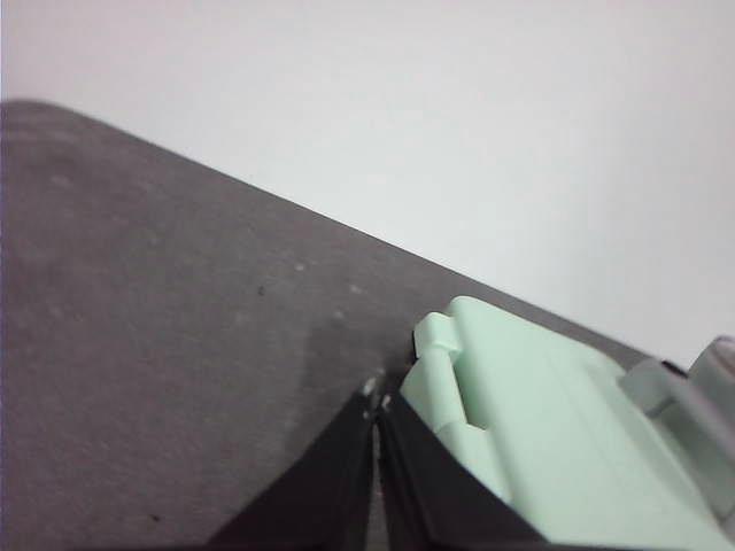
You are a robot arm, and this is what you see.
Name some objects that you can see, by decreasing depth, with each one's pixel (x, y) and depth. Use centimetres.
1. gray metal object: [695, 410], 32.7 cm
2. mint green plastic case: [543, 419], 30.3 cm

